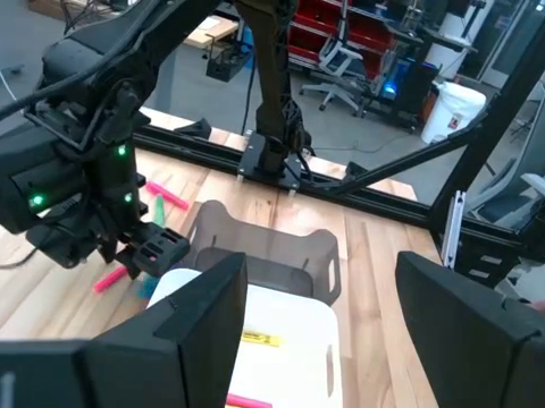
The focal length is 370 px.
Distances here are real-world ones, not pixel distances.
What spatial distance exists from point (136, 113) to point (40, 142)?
86 mm

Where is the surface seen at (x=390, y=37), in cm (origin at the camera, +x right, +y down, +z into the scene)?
(116.0, -164.1, 356.9)

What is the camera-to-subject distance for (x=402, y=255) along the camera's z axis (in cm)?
10.3

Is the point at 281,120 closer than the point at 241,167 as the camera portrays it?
Yes

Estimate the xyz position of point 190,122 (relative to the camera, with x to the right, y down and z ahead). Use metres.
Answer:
(-0.191, -0.189, 0.870)

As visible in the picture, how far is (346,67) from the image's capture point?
357.8 centimetres

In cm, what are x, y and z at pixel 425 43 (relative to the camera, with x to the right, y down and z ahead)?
(142.1, -149.5, 334.5)

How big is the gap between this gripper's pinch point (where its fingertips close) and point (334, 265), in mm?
394

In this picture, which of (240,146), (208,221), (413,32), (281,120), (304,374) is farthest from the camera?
(413,32)

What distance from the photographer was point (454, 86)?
130.45 inches

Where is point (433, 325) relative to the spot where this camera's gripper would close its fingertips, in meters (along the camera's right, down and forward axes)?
(0.021, 0.008, -0.026)

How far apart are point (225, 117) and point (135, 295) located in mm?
2575

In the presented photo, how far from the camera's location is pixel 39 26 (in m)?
3.584

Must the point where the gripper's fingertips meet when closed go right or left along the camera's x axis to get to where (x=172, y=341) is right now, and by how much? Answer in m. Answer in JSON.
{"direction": "left", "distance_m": 0.032}

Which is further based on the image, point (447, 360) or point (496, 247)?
point (496, 247)

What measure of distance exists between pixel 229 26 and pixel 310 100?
69.01 inches

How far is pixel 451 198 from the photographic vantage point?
0.720m

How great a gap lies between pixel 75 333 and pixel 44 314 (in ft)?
0.135

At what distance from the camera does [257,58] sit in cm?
54.4

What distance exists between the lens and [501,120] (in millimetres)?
615

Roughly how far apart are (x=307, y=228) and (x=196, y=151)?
0.280 m

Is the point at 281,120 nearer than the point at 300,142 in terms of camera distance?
Yes

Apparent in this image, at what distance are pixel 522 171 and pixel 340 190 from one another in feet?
4.106

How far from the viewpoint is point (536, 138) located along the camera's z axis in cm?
157.0

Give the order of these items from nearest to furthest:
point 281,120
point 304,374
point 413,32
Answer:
point 304,374
point 281,120
point 413,32

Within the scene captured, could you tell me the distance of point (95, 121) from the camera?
317 mm

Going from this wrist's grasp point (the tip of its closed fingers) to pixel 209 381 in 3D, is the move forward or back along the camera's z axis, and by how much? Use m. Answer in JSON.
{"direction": "back", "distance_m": 0.036}
